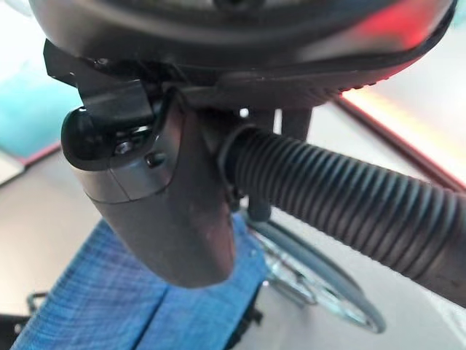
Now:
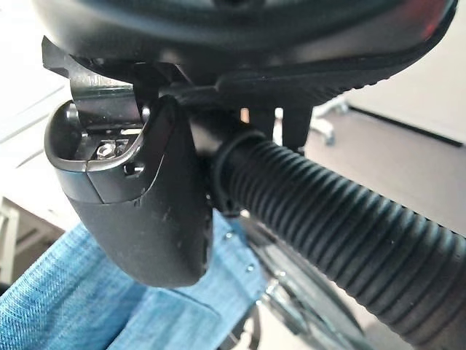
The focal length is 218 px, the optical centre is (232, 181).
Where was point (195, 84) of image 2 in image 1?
on the gripper
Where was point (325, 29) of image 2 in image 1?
on the gripper
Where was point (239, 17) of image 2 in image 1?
on the gripper
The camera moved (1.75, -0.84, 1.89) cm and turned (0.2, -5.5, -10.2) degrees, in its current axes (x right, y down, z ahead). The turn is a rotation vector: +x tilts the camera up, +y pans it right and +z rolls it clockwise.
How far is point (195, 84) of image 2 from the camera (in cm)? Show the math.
In image 1: it moves with the camera, so can't triangulate
Depth ≈ 6.1 cm
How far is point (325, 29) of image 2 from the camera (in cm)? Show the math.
In image 1: it moves with the camera, so can't triangulate
Depth ≈ 4.1 cm
